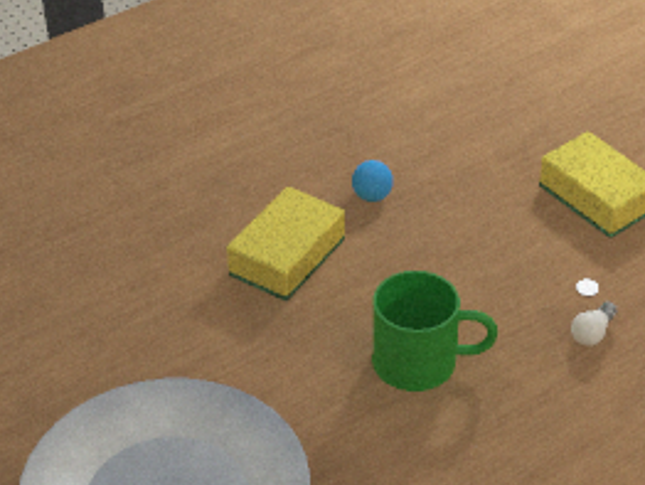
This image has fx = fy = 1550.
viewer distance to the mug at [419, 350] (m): 1.39
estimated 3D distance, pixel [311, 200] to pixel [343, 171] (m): 0.11
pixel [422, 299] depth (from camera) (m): 1.45
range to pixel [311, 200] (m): 1.56
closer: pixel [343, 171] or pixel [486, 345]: pixel [486, 345]
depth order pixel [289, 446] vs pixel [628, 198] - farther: pixel [628, 198]
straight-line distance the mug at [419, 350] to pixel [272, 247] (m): 0.21
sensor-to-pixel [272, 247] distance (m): 1.51
